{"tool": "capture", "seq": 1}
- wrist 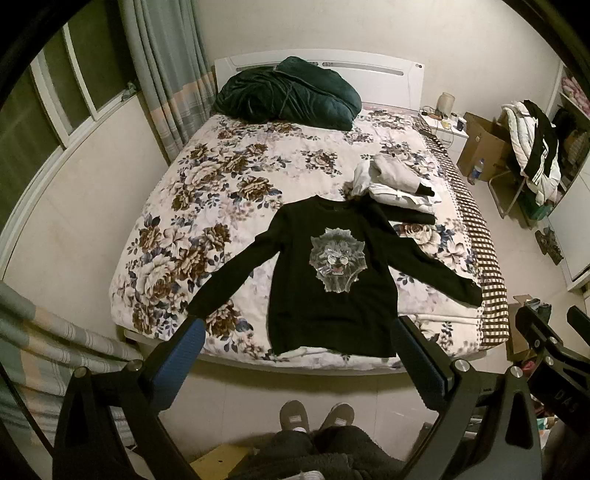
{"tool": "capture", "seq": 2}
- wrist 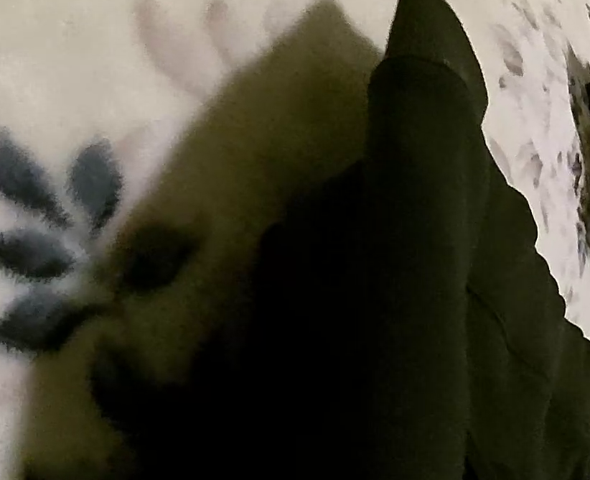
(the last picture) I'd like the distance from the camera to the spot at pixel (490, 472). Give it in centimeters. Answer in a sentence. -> In camera coordinates, the spot at pixel (490, 472) has a depth of 7.7 cm.
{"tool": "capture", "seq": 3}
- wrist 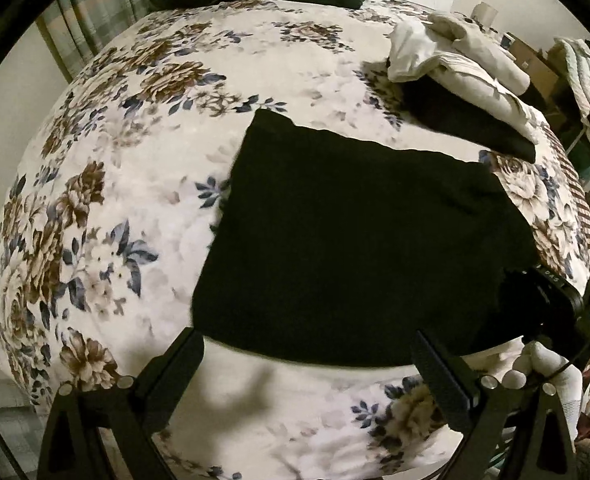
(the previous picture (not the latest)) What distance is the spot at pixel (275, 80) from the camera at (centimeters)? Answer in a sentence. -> By my estimate, the spot at pixel (275, 80) is 11.7 cm from the camera.
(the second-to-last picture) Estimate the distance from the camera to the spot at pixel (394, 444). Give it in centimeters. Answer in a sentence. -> The camera is separated from the spot at pixel (394, 444) by 6.6 cm.
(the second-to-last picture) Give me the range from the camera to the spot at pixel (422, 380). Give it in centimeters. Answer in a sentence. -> The estimated depth of the spot at pixel (422, 380) from the camera is 7.0 cm.
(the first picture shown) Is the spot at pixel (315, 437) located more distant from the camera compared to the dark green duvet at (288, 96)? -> No.
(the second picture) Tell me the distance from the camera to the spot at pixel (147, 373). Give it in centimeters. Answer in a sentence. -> The distance from the camera to the spot at pixel (147, 373) comes out to 8.8 cm.
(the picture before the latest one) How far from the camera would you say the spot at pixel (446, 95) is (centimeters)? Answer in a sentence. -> The depth at the spot at pixel (446, 95) is 9.9 cm.
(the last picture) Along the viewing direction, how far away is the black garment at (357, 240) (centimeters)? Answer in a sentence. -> Measured from the camera, the black garment at (357, 240) is 28.4 cm away.
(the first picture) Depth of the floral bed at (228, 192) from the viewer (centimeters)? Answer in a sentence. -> The distance from the camera to the floral bed at (228, 192) comes out to 94.1 cm.
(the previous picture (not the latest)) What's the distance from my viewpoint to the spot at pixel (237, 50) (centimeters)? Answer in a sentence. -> In camera coordinates, the spot at pixel (237, 50) has a depth of 11.0 cm.
